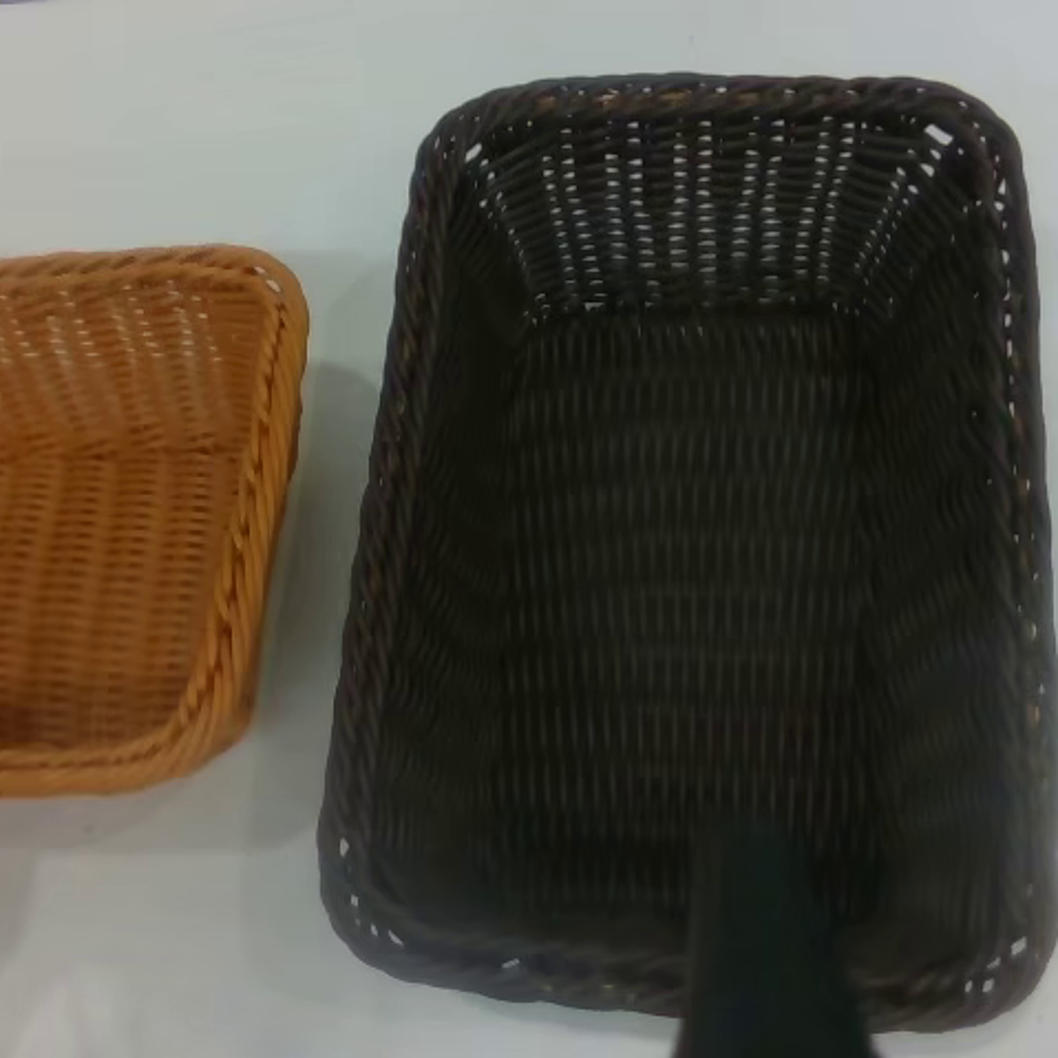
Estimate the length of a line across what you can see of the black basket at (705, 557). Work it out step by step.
Physical size ≈ 20.0 cm
Edges: (360, 543), (1047, 557)
Size in the image = sqrt((1047 - 360)^2 + (557 - 543)^2) = 687 px
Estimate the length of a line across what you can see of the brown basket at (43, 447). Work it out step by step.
Physical size ≈ 19.0 cm
Edges: (48, 257), (48, 794)
Size in the image = 794 - 257 = 537 px
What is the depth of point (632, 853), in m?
0.446
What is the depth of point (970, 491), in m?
0.411
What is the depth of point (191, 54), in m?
0.654
